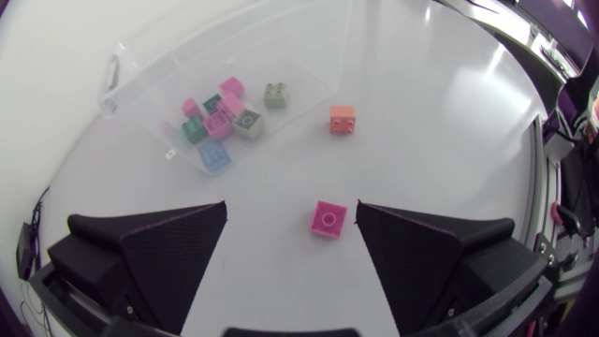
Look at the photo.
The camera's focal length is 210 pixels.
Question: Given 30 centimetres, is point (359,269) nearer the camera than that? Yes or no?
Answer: yes

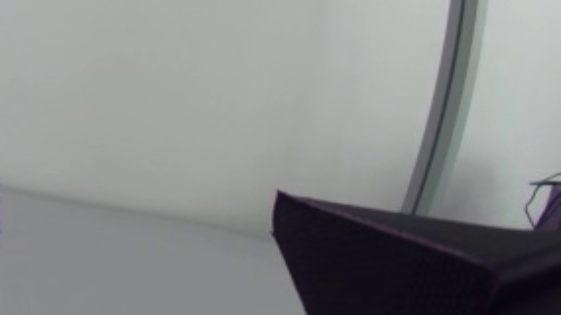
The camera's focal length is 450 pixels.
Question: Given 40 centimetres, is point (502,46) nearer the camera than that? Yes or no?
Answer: no

